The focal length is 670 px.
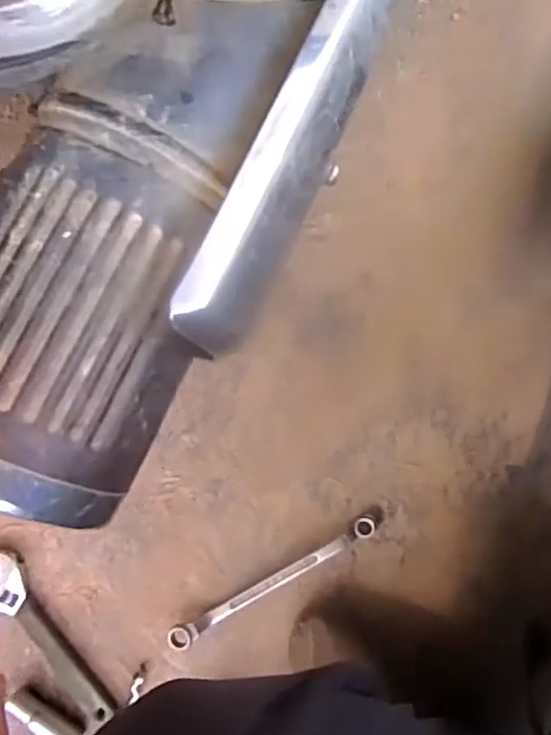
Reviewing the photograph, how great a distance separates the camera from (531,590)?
598mm

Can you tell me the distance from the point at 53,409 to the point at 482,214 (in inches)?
19.02

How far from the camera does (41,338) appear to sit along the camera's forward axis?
233mm

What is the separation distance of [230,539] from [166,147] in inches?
18.79

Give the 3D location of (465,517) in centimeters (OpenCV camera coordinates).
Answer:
(18.6, 14.6, 61.7)

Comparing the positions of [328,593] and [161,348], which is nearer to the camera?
[161,348]

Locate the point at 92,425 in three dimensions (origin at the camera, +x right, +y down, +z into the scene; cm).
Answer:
(-6.0, 2.1, 24.0)

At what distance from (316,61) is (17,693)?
2.208 ft

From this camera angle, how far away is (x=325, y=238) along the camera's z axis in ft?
2.084

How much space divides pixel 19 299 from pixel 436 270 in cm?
45.6

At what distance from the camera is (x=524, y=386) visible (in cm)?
61.4

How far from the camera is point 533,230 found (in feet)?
1.973

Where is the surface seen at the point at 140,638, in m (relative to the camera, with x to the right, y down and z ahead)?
(-0.126, 0.267, 0.667)

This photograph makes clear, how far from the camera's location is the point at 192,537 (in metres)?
0.653

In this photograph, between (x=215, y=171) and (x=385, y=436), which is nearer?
(x=215, y=171)

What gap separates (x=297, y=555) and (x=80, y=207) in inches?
18.62

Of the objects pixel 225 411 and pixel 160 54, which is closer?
pixel 160 54

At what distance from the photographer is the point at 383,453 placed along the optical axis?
24.84 inches

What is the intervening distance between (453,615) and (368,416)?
0.681ft

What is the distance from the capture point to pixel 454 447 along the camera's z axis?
2.040 ft

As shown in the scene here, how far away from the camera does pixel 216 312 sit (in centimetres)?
23.8
